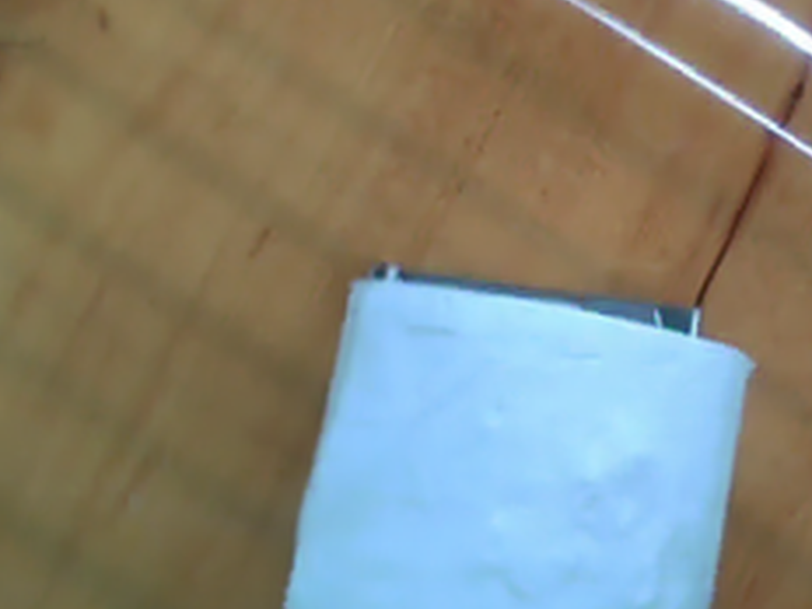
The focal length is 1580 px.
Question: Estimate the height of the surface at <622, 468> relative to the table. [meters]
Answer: about 0.116 m

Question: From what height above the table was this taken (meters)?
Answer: about 0.488 m

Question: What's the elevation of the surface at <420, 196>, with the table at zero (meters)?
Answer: about 0.000 m

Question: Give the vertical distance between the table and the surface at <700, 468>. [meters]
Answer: about 0.101 m

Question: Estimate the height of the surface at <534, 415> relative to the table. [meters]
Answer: about 0.120 m

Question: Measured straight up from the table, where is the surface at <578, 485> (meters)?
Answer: about 0.119 m

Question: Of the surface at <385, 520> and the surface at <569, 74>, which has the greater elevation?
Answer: the surface at <385, 520>

